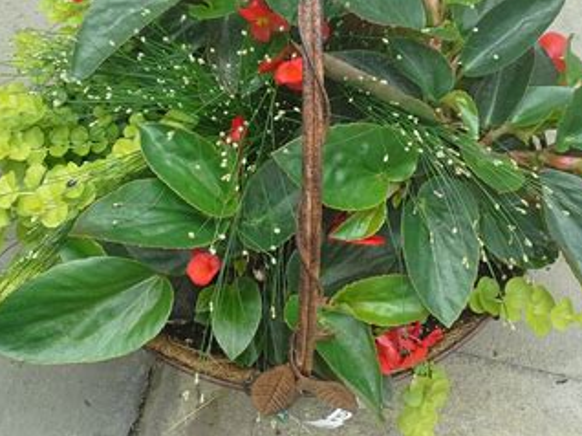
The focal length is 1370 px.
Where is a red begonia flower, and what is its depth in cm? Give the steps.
Pixel: (405, 347)
Edge pixels: (377, 359), (441, 330)
Size in pixels = √((441 − 377)² + (359 − 330)²) = 70 px
True size ≈ 5.1 cm
Distance from the camera = focal length × true size ÷ size in pixels = 1370 × 5.1 ÷ 70 = 99.8 cm
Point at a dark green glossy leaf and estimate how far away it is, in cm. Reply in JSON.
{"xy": [79, 314], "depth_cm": 93.2}
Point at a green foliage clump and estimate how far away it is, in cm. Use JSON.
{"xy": [524, 305], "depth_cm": 98.9}
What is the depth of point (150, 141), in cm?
92.9
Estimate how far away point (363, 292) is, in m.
0.96
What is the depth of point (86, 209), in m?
0.95
